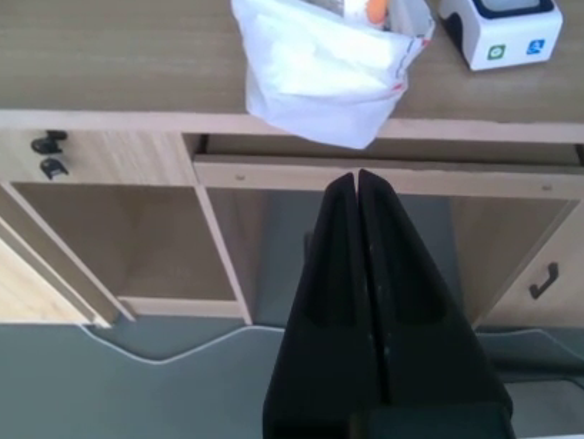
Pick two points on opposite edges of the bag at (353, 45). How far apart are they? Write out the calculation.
Physical span ≈ 16.6 cm
Edge pixels: (243, 45), (424, 45)
Span in the image = 424 - 243 = 181 px
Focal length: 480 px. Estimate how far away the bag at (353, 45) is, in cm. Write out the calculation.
Distance from the camera = focal length * physical span / span in the image = 480 * 16.6 / 181 = 44.0 cm
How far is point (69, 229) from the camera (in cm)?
83.6
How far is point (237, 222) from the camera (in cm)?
90.1
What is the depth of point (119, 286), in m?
1.04
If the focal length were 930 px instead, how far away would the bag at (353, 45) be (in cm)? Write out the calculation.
Distance from the camera = focal length * physical span / span in the image = 930 * 16.6 / 181 = 85.3 cm
